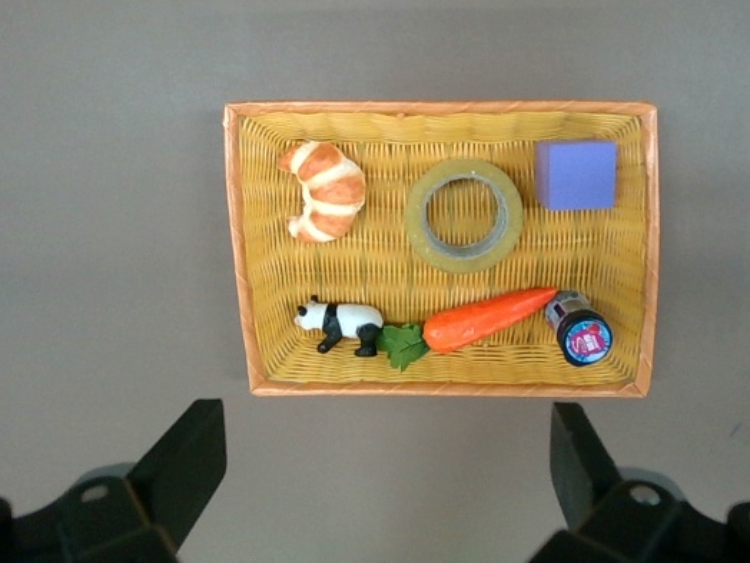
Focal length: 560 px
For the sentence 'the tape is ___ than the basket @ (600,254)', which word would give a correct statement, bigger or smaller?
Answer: smaller
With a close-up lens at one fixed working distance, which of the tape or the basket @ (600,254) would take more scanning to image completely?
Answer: the basket
